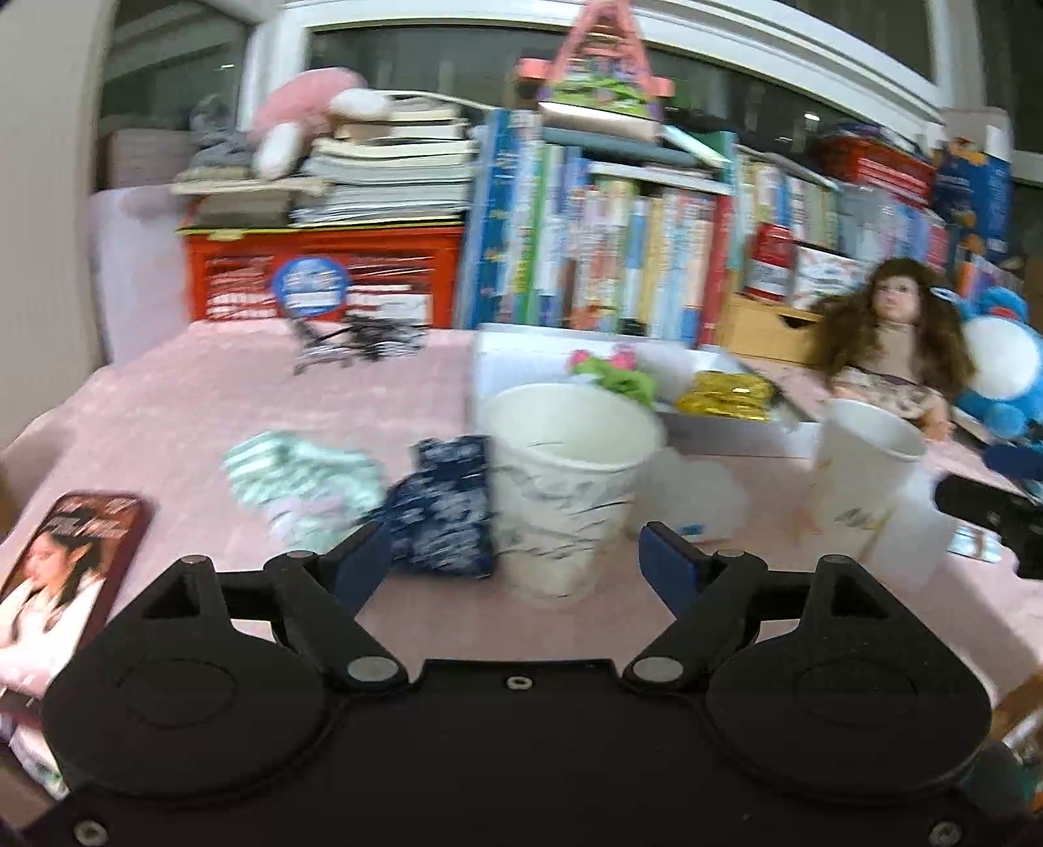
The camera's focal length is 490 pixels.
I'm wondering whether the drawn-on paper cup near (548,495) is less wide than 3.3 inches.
yes
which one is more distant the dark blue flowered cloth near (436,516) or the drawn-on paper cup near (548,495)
dark blue flowered cloth
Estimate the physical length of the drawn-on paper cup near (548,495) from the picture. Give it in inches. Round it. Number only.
4
